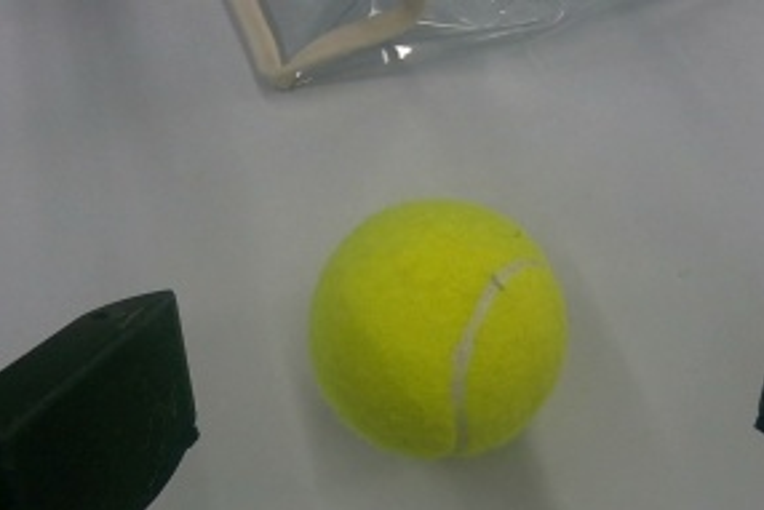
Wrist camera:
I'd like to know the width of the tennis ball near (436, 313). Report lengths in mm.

60

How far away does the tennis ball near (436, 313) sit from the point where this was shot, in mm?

122

